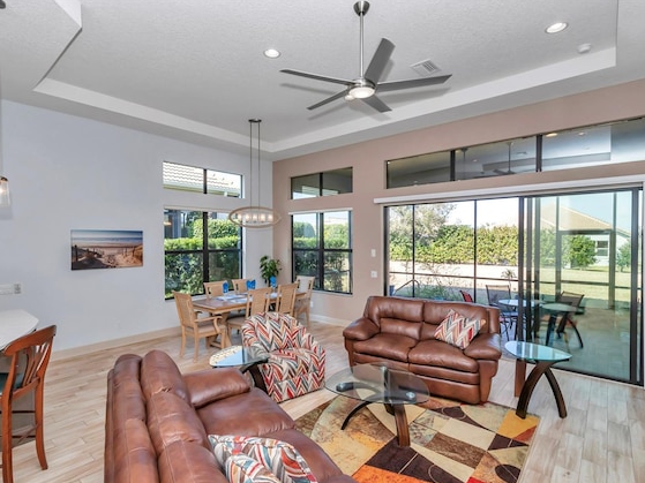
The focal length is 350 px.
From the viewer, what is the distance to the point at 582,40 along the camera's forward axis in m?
3.52

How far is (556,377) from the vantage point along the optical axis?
4.20 meters

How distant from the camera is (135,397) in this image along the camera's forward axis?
1766mm

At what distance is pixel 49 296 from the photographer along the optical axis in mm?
4832

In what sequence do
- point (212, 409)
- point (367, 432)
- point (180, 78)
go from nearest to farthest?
point (212, 409) → point (367, 432) → point (180, 78)

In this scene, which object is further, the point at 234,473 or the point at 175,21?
the point at 175,21

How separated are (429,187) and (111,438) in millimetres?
5250

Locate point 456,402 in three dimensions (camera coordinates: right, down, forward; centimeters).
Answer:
(137, 166, 357)

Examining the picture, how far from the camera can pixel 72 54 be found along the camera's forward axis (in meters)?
3.75

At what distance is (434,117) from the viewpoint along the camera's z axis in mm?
5161

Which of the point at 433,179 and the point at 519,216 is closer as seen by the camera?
the point at 519,216

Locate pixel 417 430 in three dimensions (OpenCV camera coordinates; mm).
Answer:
(829, 1657, 3043)

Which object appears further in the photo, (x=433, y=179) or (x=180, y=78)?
(x=433, y=179)

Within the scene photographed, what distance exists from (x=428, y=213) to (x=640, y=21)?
3.40 metres

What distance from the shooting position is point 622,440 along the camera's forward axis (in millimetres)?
2874

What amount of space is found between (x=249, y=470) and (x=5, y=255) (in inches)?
199

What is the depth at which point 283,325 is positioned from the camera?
12.9 feet

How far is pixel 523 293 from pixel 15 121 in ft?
23.6

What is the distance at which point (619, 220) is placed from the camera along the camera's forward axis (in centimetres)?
410

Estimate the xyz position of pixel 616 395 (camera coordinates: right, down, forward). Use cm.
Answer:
(314, 165, 371)

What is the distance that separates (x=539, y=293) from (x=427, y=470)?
10.5 ft

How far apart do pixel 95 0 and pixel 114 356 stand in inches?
173

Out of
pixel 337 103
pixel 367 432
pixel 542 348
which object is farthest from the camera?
pixel 337 103
